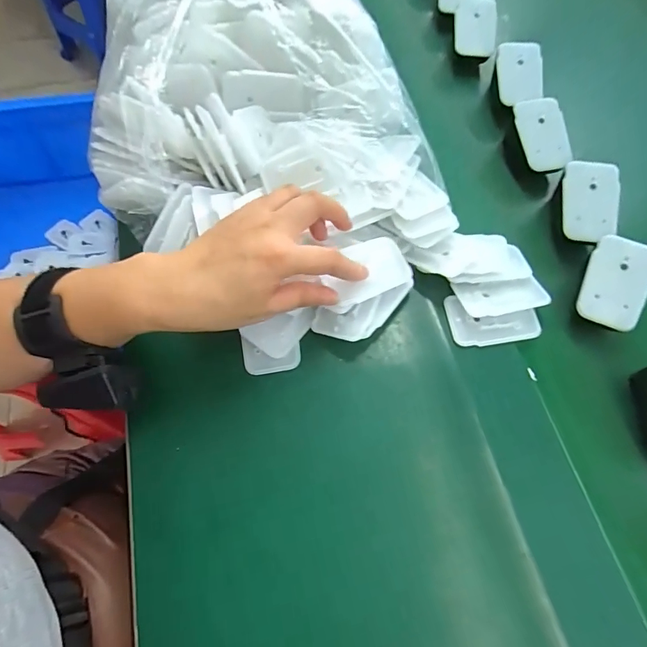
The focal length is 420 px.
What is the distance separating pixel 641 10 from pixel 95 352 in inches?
31.89

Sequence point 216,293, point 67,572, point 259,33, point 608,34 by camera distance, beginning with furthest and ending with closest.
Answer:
1. point 608,34
2. point 259,33
3. point 67,572
4. point 216,293

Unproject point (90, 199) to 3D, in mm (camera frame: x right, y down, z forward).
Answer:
(-401, -214, 717)

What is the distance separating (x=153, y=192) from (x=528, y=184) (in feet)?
1.106

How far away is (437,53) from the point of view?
0.478m

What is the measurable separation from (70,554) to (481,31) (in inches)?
23.58

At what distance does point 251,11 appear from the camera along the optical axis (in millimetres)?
312

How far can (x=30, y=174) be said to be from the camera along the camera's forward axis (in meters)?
0.664

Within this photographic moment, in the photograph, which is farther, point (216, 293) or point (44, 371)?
point (44, 371)

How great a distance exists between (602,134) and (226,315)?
744 millimetres

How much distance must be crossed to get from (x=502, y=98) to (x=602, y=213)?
153 mm

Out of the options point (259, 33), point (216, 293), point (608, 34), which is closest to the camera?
point (216, 293)

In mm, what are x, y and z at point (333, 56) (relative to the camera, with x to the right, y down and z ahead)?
(8, -215, 336)

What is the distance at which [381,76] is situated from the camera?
0.317 meters

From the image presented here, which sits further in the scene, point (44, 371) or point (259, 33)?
point (259, 33)

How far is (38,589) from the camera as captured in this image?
21.7cm

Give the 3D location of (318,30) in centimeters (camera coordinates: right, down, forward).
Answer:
(-0.4, -22.9, 32.5)

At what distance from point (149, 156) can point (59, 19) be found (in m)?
1.422

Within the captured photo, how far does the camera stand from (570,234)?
337 millimetres

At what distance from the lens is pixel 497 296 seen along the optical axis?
1.066 ft

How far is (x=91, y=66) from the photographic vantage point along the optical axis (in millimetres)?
1384

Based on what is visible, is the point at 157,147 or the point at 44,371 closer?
the point at 44,371

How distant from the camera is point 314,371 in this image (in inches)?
12.53
